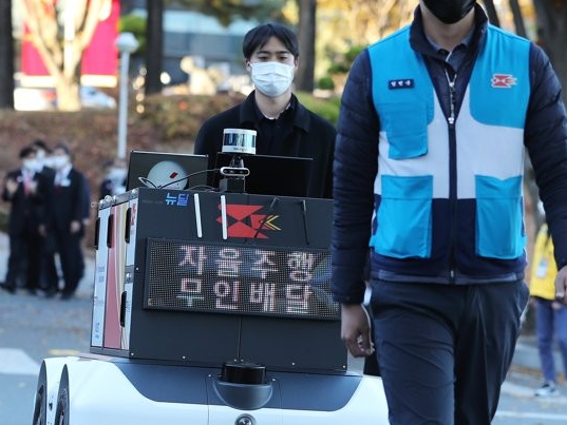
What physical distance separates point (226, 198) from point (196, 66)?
58705 mm

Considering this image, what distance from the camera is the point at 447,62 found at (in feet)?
17.7

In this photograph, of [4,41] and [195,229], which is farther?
[4,41]

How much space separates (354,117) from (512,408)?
12146mm

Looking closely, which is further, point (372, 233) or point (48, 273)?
point (48, 273)

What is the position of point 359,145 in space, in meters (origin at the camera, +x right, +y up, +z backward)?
(0.21, 0.19, -5.43)

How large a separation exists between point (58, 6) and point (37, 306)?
79.2ft

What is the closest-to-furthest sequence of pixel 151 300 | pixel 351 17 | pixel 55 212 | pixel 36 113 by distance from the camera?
pixel 151 300 → pixel 55 212 → pixel 36 113 → pixel 351 17

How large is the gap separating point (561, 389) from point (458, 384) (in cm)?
1470

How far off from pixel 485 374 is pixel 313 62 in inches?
1367

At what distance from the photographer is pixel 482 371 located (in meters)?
5.41

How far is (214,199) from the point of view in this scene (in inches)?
293

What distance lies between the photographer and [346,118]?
17.9 feet

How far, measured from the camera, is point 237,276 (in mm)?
7418

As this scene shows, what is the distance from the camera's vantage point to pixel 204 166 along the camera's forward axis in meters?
7.77

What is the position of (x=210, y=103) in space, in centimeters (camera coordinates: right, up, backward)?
(-154, 230, -4188)

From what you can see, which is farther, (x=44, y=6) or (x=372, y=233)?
(x=44, y=6)

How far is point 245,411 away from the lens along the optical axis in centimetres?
716

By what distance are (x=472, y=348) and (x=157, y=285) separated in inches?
87.1

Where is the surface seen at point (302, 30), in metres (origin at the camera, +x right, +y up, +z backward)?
(0.36, 3.49, -37.82)

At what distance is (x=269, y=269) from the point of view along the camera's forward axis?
7424mm

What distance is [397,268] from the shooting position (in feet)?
17.6

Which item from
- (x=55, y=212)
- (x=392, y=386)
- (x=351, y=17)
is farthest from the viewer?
(x=351, y=17)
